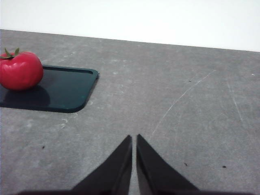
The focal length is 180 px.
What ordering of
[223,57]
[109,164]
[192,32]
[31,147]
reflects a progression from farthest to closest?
[192,32]
[223,57]
[31,147]
[109,164]

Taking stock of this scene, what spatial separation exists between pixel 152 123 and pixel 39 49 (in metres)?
0.433

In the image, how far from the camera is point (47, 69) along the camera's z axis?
0.439 metres

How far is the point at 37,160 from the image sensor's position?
0.778 feet

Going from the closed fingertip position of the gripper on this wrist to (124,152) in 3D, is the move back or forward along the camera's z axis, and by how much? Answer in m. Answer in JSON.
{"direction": "back", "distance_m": 0.028}

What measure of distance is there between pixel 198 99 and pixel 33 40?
551 millimetres

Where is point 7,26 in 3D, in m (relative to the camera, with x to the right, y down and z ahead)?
(-0.473, -0.267, 0.688)

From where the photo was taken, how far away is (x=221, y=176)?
238 millimetres

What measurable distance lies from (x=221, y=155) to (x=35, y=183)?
9.76 inches

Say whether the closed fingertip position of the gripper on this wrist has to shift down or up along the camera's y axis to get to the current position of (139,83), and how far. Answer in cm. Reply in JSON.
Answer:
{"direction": "up", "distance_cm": 6.1}

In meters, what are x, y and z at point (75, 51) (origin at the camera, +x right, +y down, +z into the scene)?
(-0.175, -0.139, 0.560)

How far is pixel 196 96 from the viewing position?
397mm

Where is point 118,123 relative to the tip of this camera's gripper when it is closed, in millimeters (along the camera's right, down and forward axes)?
(-26, 15, 184)

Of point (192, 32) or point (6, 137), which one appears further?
point (192, 32)

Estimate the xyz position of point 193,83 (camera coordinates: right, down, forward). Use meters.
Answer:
(0.147, -0.034, 0.450)

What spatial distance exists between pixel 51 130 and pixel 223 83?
15.75 inches

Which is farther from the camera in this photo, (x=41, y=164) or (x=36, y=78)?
(x=36, y=78)

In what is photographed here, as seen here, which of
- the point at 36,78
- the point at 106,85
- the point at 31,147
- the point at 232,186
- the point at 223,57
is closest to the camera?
the point at 232,186

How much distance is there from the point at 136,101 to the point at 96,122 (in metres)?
0.096

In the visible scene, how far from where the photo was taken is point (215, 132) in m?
0.306

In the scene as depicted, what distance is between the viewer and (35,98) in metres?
0.340

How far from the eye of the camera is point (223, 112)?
35.5 centimetres

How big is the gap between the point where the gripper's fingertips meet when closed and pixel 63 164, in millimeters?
155

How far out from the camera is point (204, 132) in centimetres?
30.4

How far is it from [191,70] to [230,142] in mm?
265

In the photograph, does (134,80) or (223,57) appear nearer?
(134,80)

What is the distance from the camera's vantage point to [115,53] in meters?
0.574
